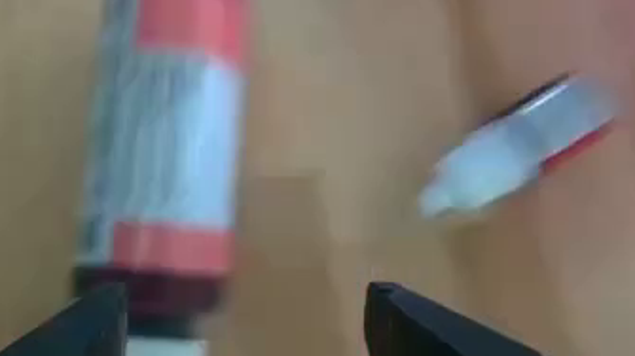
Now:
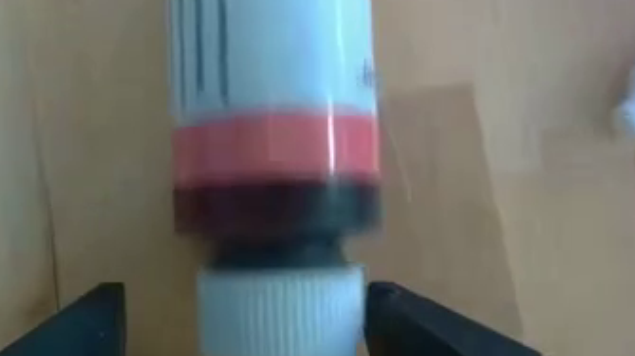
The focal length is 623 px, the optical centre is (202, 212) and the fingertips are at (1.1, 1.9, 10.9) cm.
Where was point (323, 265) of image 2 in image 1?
[180, 337]
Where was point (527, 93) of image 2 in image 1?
[361, 180]
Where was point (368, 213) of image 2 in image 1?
[215, 299]
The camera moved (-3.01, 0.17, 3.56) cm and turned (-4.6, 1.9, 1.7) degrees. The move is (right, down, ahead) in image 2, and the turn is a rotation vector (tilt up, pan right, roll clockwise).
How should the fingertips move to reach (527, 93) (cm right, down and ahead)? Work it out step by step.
In image 1: (361, 180)
Lens distortion: small
Corrected for the turn = (361, 180) rotated by (4.6, -1.9, -1.7) degrees = (339, 126)
Shift in x = 339 - 527 = -188 px
Pixels from centre = 339 - 202 = 137 px
Depth = (focal length × move right - pixels from centre × move ahead) / shift = (623 × (-3.01) - 137 × 3.56) / (-188) = (-1875.23 - 487.72) / (-188) = -2362.95 / (-188) = 12.6 cm
Right of the camera = (x - centre x) × depth / focal length = (527 - 202) × 12.6 / 623 = 6.6 cm
Down from the camera = (y - centre y) × depth / focal length = (93 - 212) × 12.6 / 623 = -2.4 cm
Offset = (right, down, depth) - fingertips = (6.6, -2.4, 12.6) - (1.1, 1.9, 10.9) = (5.5, -4.3, 1.7) cm
Between the fingers? no
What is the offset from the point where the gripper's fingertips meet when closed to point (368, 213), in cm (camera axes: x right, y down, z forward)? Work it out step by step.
In image 1: (215, 299)
Lens distortion: small
Corrected for the turn = (215, 299) rotated by (4.6, -1.9, -1.7) degrees = (196, 248)
Shift in x = 196 - 368 = -172 px
Pixels from centre = 196 - 202 = -6 px
Depth = (focal length × move right - pixels from centre × move ahead) / shift = (623 × (-3.01) - (-6) × 3.56) / (-172) = (-1875.23 - (-21.36)) / (-172) = -1853.87 / (-172) = 10.8 cm
Right of the camera = (x - centre x) × depth / focal length = (368 - 202) × 10.8 / 623 = 2.9 cm
Down from the camera = (y - centre y) × depth / focal length = (213 - 212) × 10.8 / 623 = 0.0 cm
Offset = (right, down, depth) - fingertips = (2.9, 0.0, 10.8) - (1.1, 1.9, 10.9) = (1.8, -1.9, -0.1) cm
Between the fingers? maybe
